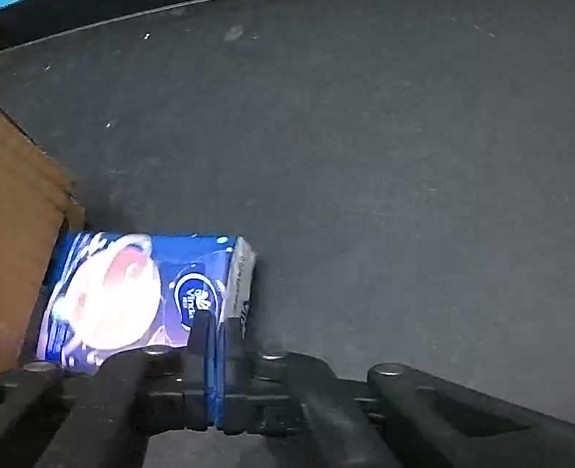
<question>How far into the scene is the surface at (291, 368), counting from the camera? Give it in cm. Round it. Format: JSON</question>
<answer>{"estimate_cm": 10}</answer>
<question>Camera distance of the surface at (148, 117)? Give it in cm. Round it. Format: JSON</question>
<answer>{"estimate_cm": 25}</answer>
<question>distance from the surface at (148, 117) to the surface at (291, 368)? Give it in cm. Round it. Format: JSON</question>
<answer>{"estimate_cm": 18}</answer>
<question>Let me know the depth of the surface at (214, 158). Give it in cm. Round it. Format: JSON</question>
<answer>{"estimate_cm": 22}</answer>
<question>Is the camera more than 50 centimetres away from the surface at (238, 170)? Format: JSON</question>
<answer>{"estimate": false}</answer>
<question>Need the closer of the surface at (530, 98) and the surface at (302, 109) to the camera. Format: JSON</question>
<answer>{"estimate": "surface at (530, 98)"}</answer>
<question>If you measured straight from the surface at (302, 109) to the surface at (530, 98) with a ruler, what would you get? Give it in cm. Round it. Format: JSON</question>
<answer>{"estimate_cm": 9}</answer>
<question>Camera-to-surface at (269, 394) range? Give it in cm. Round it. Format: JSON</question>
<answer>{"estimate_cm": 10}</answer>
